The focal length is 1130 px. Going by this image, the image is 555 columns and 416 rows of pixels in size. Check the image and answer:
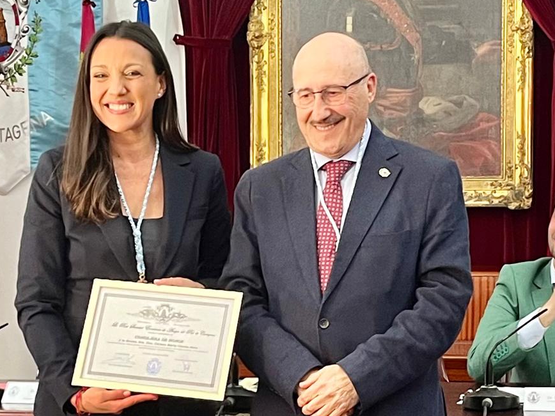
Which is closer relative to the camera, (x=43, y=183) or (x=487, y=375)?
(x=43, y=183)

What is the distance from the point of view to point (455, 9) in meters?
5.43

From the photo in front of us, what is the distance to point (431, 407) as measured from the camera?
2346 millimetres

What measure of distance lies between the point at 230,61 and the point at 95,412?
136 inches

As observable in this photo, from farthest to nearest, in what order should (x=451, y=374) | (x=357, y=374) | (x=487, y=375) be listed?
(x=451, y=374), (x=487, y=375), (x=357, y=374)

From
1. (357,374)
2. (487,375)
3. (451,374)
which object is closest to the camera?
(357,374)

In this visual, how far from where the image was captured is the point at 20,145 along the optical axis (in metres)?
5.81

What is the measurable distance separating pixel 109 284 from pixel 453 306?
713 millimetres

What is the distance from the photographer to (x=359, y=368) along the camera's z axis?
2.21 m

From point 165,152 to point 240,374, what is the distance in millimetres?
2307

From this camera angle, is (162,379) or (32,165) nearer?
(162,379)

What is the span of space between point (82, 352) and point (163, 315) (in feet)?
0.60

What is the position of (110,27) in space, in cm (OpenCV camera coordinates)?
(-37, -41, 254)

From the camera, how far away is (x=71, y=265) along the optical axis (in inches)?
97.3

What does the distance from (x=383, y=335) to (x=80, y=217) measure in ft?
2.31

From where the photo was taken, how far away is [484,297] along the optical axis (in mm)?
5341

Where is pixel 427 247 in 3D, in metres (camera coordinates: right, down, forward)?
(0.31, 0.08, 2.33)

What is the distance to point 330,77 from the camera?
232cm

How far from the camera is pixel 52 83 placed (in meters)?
5.76

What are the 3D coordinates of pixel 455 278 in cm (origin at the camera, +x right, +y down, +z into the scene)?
(37, 14, 232)

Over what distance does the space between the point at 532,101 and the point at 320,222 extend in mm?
3238

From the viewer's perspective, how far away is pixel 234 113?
556 cm

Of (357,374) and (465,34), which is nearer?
(357,374)
